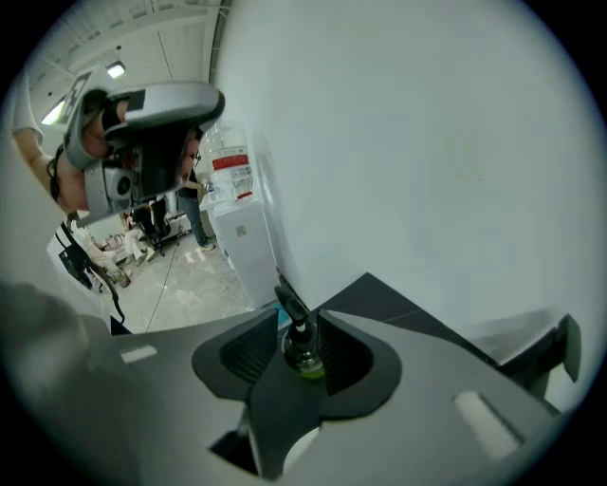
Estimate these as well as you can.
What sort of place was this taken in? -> It is an indoor workspace with pale walls and a smooth grey floor.
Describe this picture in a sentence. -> A fisheye view from a gripper shows its dark jaws around a small object, with a pale wall on the right and a hand holding a grey device on the left.
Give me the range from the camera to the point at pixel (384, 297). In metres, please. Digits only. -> 0.334
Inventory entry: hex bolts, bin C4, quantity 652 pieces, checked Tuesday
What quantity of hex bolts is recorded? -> 652 pieces
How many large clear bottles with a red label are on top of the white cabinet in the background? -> One
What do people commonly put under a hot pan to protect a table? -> A trivet
